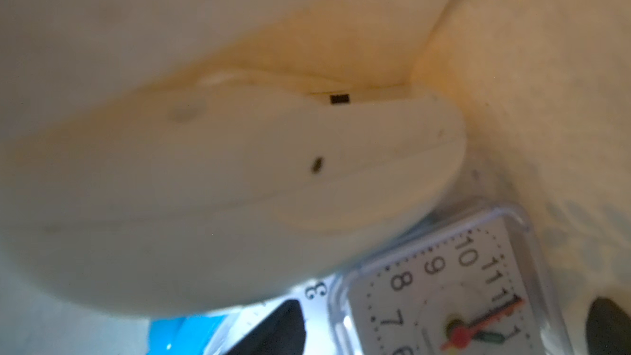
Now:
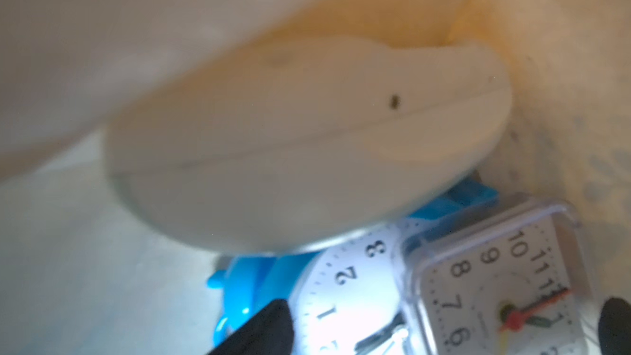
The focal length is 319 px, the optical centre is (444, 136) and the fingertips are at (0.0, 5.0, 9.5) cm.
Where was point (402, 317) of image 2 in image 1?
out of view
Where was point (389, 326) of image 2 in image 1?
out of view
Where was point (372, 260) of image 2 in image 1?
[312, 302]
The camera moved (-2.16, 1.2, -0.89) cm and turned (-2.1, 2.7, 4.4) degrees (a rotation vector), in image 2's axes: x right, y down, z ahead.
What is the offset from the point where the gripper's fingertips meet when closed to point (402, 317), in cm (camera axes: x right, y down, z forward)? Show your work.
Same point in image 1: out of view, so can't triangulate
Depth ≈ 13.0 cm
Right of the camera ≈ -1.7 cm
Down from the camera ≈ 6.9 cm
From the fingertips = (right, down, depth) - fingertips = (-1.7, 6.9, 13.0) - (0.0, 5.0, 9.5) = (-1.7, 1.9, 3.5) cm
Between the fingers? no
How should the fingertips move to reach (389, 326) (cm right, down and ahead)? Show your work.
Same point in image 1: out of view, so can't triangulate
Depth ≈ 13.0 cm
Right of the camera ≈ -2.2 cm
Down from the camera ≈ 7.2 cm
From the fingertips = (right, down, depth) - fingertips = (-2.2, 7.2, 13.0) - (0.0, 5.0, 9.5) = (-2.2, 2.2, 3.5) cm
Between the fingers? no
